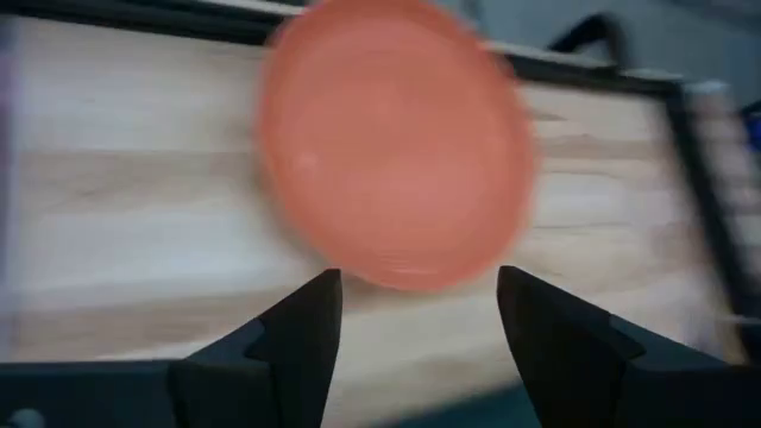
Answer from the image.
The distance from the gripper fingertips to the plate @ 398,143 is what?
I'd put it at 26 centimeters.
